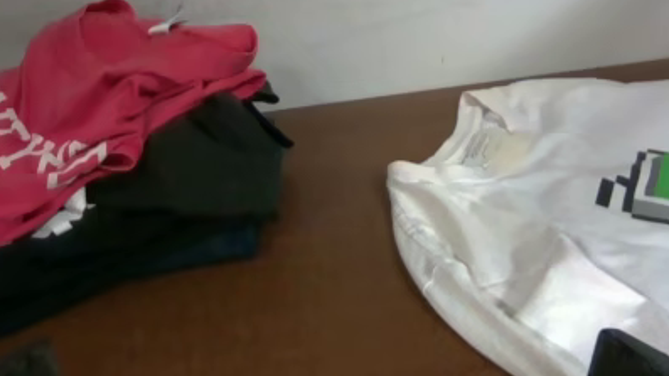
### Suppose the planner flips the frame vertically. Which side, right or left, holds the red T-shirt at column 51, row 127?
left

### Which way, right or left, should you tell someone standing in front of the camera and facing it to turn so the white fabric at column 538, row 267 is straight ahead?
left

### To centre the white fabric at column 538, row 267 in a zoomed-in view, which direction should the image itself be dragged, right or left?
left

